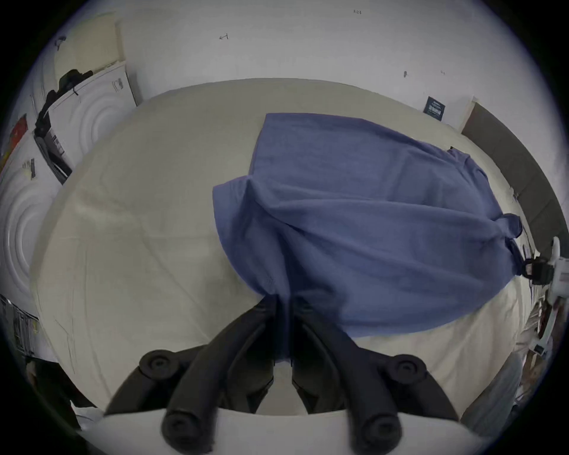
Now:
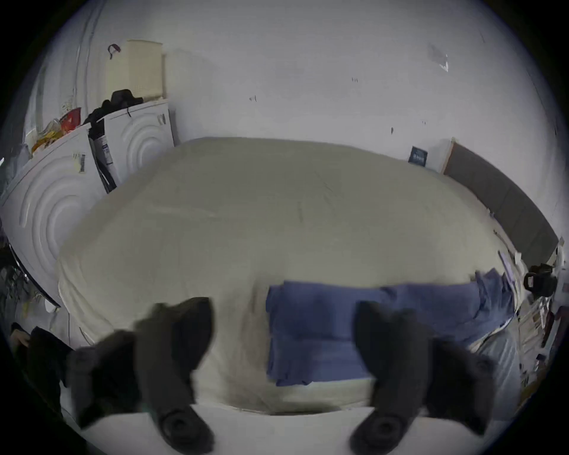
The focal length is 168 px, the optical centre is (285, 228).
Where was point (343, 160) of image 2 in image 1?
[345, 97]
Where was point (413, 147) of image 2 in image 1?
[429, 98]
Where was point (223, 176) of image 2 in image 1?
[159, 132]
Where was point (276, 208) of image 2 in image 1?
[213, 172]
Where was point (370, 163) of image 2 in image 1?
[381, 105]
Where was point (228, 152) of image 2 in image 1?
[184, 99]
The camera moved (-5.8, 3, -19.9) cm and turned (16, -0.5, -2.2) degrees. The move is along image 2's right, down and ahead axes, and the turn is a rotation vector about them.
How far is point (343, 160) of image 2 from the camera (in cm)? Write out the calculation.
Match in image 1: (345, 97)
Lens distortion: too large to triangulate
Depth by eye ≈ 71.0 cm
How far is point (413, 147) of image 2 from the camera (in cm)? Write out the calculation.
Match in image 1: (429, 98)
Lens distortion: too large to triangulate
Depth by eye ≈ 95.3 cm
